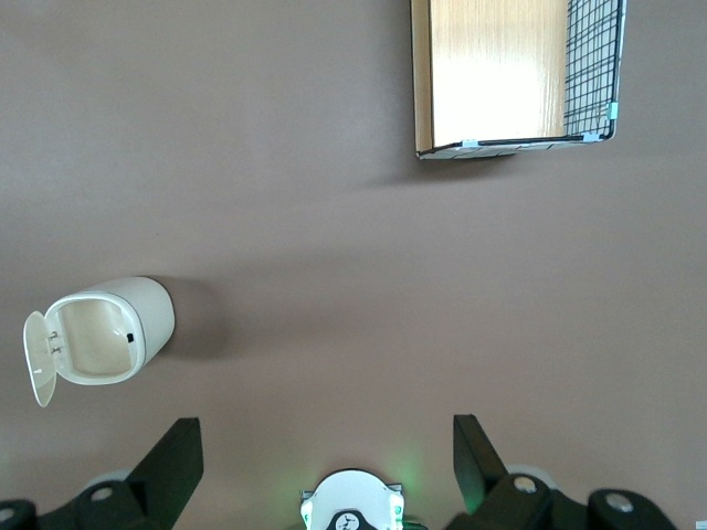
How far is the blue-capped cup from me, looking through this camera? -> not in frame
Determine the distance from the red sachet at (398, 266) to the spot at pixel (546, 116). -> not visible
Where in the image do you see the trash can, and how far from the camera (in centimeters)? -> (109, 329), 58.8 cm
